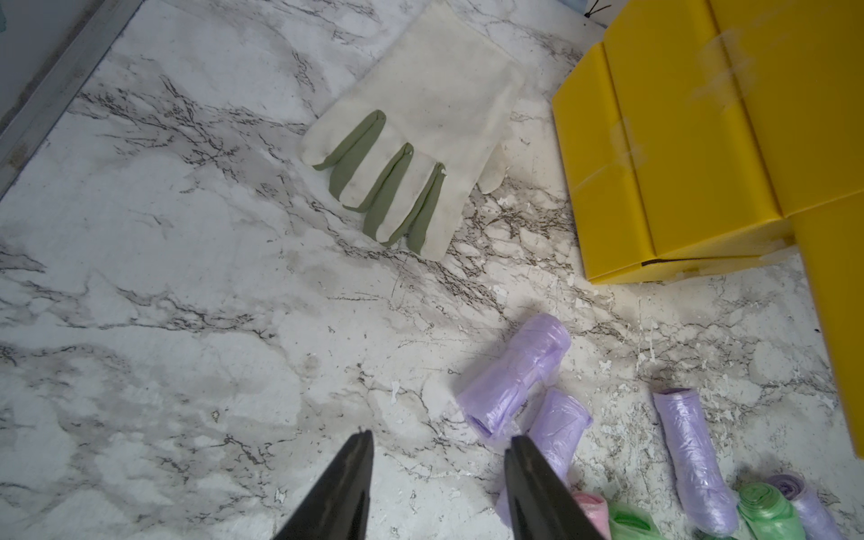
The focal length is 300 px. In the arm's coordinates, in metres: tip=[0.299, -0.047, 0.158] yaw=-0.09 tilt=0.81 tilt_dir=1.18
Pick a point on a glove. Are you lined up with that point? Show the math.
Glove: pixel (406, 137)
Where the gripper would land if it went straight down: (379, 404)
Error right in the image ≈ 0.011 m
Error up in the image ≈ 0.212 m
Image right, in the arm's axes = (cos(yaw), sin(yaw)) = (cos(-0.09), sin(-0.09)) = (0.996, -0.090)
Image up, in the arm's axes = (-sin(yaw), cos(yaw)) = (0.090, 0.996)
Move = error right · image right + error up · image up = 0.011 · (0.996, -0.090) + 0.212 · (0.090, 0.996) = (0.030, 0.210) m
Target = tip + move = (0.299, -0.047) + (0.030, 0.210) = (0.329, 0.163) m
Length of the move = √(0.030² + 0.210²) = 0.212 m
Lined up (within 0.02 m)? 0.212 ≥ 0.02, so no
